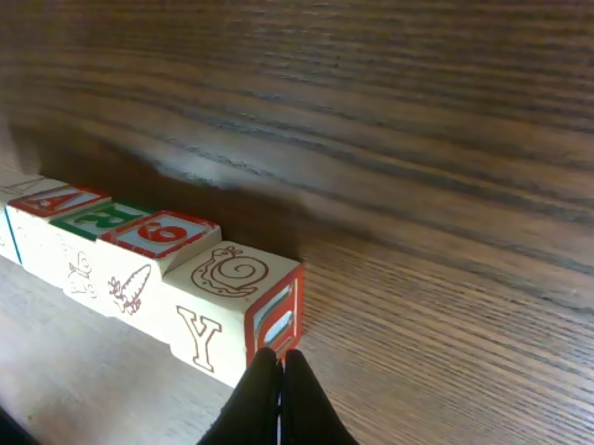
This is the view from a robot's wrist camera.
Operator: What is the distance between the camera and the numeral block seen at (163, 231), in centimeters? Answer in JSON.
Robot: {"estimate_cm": 12.8}
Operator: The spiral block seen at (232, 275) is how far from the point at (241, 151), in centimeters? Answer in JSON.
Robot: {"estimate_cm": 3.8}
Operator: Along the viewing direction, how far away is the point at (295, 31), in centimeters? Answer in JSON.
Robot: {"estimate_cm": 10.1}
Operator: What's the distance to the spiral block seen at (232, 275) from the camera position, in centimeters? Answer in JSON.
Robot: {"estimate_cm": 11.5}
